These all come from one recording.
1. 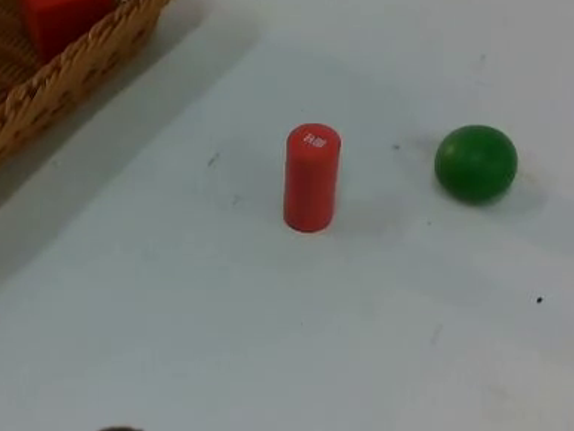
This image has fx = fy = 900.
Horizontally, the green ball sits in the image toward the right.
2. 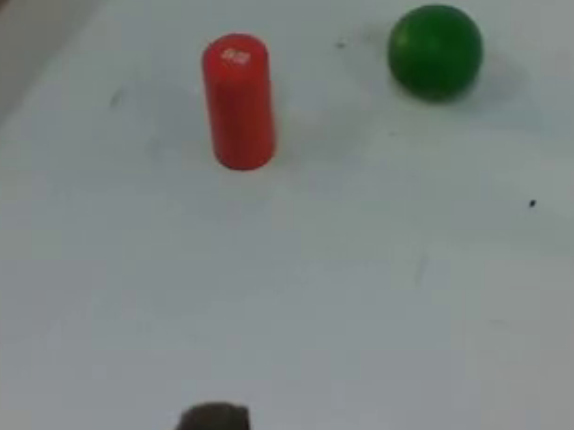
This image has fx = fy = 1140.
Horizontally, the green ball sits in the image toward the right.
